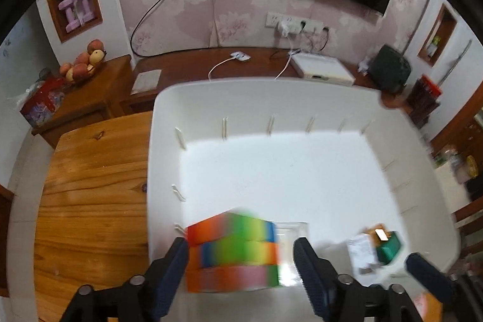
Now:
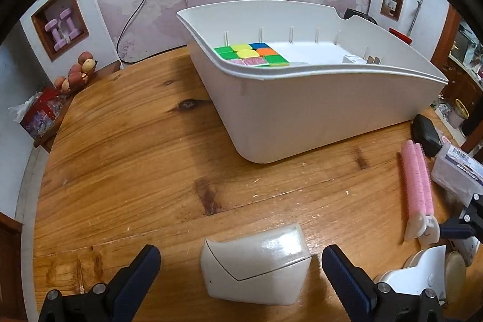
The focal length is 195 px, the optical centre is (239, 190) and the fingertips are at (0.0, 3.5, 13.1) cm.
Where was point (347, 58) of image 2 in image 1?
[352, 253]
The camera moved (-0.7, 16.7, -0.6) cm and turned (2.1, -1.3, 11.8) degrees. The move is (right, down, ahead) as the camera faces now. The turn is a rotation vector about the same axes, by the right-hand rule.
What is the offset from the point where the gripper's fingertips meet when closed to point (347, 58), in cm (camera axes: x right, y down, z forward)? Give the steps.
In image 1: (352, 253)
Lens distortion: too large to triangulate
Depth by eye ≈ 14.1 cm
Right of the camera ≈ 11.0 cm
Down from the camera ≈ -13.5 cm
From the fingertips = (right, down, depth) - fingertips = (11.0, -13.5, 14.1) - (0.0, 3.5, 13.1) = (11.0, -17.0, 1.0) cm
Between the fingers? no
